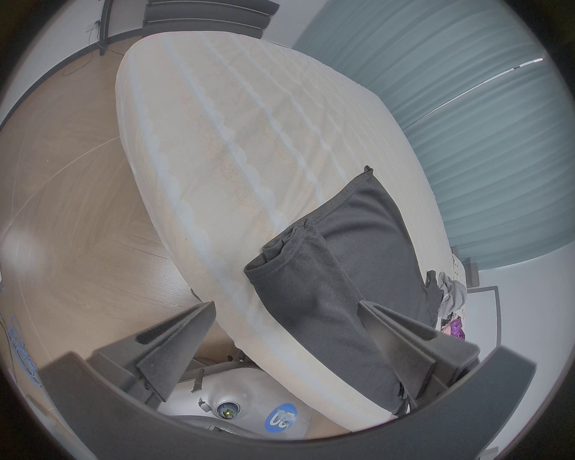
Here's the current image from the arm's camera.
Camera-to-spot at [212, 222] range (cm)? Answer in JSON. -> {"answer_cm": 13.0}
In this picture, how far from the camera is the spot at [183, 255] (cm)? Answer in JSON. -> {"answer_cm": 12.3}
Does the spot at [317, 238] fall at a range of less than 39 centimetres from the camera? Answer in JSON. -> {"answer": true}
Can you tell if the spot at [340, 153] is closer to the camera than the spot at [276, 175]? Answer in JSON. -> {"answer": false}
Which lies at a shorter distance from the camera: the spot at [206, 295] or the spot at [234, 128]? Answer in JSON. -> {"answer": "spot at [206, 295]"}
